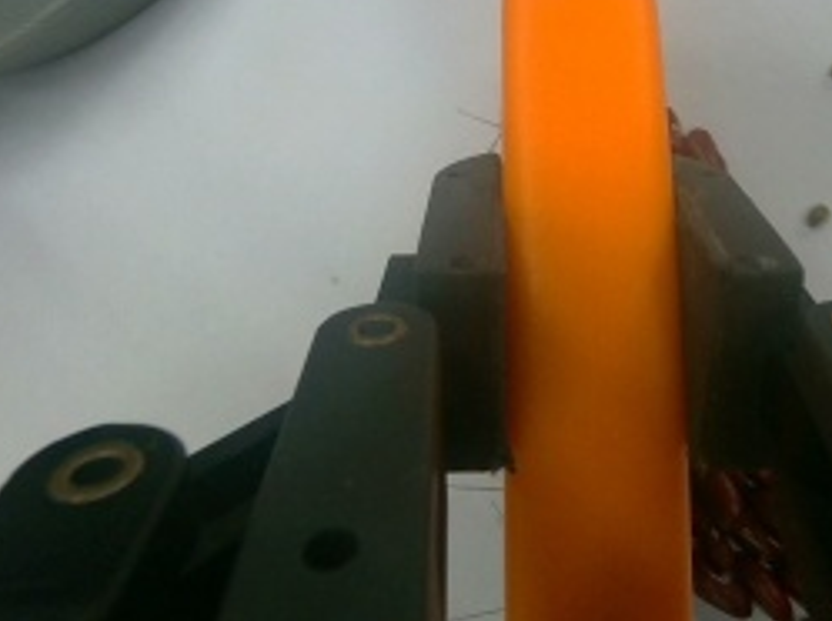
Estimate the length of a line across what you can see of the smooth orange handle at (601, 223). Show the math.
Real size ≈ 2.0 cm
Endpoints: (509, 223), (673, 223)
Size in pixels = 673 - 509 = 164 px
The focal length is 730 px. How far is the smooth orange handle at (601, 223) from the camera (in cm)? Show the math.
Depth = focal length × real size / size in pixels = 730 × 2.0 / 164 = 8.9 cm
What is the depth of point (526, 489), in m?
0.083
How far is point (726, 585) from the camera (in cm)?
14.8
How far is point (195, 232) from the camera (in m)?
0.206
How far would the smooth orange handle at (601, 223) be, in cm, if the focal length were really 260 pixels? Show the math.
Depth = focal length × real size / size in pixels = 260 × 2.0 / 164 = 3.2 cm
